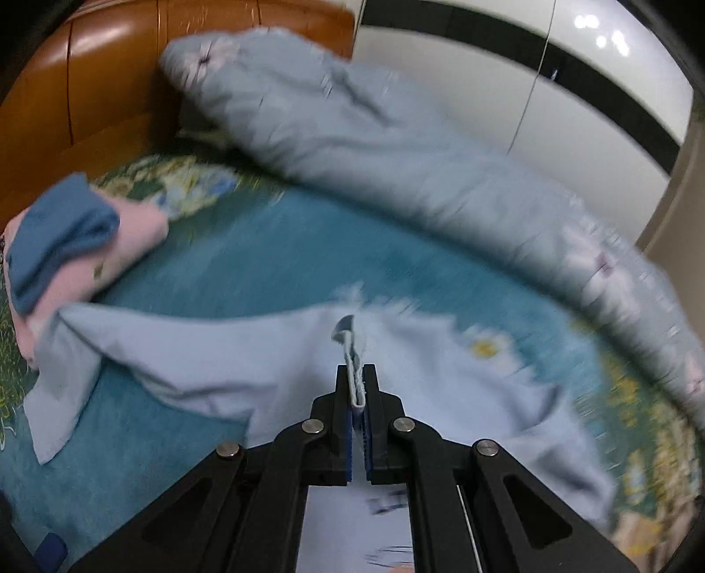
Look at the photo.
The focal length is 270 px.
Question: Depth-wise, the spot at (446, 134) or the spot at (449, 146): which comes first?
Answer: spot at (449, 146)

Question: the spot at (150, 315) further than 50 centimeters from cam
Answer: no

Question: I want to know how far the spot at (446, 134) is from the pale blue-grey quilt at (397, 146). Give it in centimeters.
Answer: 51.3

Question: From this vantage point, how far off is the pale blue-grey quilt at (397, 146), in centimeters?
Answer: 46.0

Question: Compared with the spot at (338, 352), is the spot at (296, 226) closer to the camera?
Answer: no

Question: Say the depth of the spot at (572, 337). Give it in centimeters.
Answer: 29.1

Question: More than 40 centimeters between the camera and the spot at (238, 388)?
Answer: no

